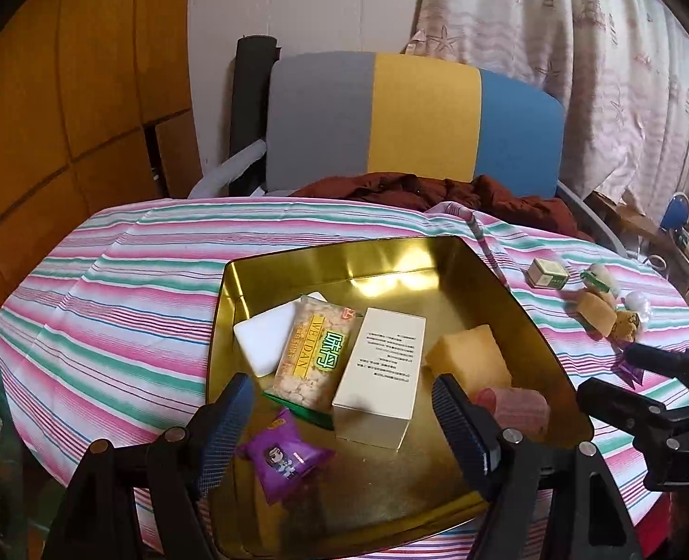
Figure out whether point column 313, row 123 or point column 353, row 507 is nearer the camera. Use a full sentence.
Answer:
Of point column 353, row 507 and point column 313, row 123, the lower depth value goes to point column 353, row 507.
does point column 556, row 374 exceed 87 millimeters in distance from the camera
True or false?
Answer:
True.
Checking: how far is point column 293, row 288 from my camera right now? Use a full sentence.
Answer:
As far as I can tell, point column 293, row 288 is 329 millimeters from the camera.
